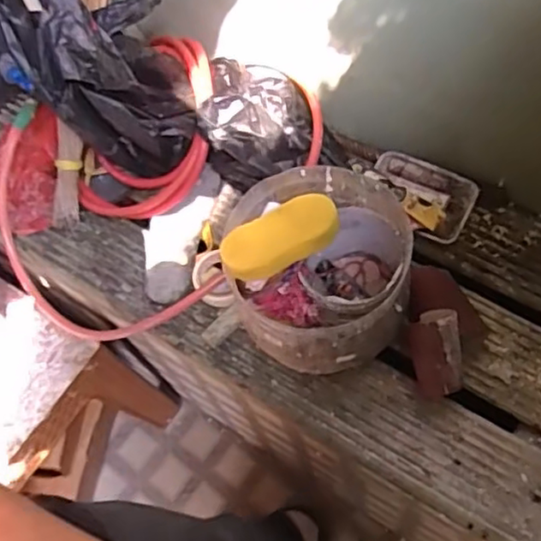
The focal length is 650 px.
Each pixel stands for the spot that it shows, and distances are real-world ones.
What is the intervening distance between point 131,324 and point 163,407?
45.0cm

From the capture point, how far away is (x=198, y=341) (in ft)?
3.259

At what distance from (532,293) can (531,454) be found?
241 mm

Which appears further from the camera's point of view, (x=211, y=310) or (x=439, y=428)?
(x=211, y=310)

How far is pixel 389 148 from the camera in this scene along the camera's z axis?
1.088m

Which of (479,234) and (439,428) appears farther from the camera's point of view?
(479,234)

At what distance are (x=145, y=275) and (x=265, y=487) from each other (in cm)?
61.3

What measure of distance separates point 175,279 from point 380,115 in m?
0.426

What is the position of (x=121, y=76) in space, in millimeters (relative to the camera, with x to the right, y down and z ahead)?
(-214, -282, 953)

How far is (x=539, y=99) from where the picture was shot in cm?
86.4

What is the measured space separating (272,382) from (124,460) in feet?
2.215

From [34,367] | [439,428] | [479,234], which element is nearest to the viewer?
[439,428]

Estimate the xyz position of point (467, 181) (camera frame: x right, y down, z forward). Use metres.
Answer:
(0.317, -0.143, 1.013)

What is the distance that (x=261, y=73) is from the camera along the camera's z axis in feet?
3.626

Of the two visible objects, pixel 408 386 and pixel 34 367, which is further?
pixel 34 367

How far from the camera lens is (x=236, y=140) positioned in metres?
0.990

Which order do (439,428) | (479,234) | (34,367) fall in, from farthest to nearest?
(34,367), (479,234), (439,428)

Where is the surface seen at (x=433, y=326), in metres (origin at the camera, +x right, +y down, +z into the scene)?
(0.218, 0.075, 0.850)

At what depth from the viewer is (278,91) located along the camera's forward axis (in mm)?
1047

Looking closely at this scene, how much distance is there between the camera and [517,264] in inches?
38.71

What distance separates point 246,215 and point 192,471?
2.562ft

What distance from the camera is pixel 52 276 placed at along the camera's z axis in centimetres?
110.0

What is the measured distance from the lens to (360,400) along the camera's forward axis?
3.070 feet
